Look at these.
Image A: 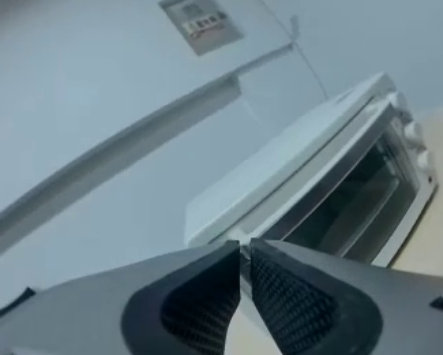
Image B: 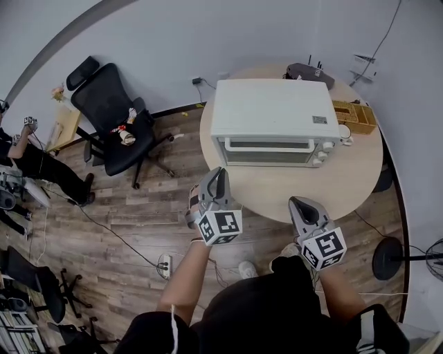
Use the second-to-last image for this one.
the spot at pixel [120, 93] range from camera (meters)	1.07
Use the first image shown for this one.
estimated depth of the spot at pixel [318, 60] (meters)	1.37
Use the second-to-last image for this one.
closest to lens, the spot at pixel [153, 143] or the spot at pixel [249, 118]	spot at pixel [153, 143]
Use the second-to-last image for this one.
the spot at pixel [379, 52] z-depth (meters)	0.99
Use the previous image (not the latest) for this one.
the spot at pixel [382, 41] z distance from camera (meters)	0.93
